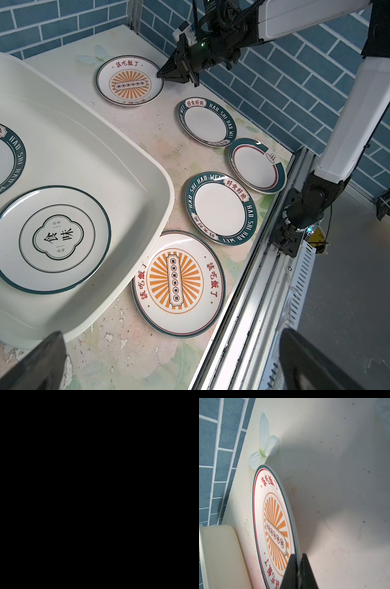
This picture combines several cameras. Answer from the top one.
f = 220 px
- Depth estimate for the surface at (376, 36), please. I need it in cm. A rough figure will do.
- 35 centimetres
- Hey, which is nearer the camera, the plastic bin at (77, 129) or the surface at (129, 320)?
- The surface at (129, 320)
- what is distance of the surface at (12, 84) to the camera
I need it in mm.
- 432 millimetres
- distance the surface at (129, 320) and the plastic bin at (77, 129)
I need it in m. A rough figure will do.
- 0.37 metres
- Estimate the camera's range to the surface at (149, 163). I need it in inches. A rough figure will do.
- 16 inches
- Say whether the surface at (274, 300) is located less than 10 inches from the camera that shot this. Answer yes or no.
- No
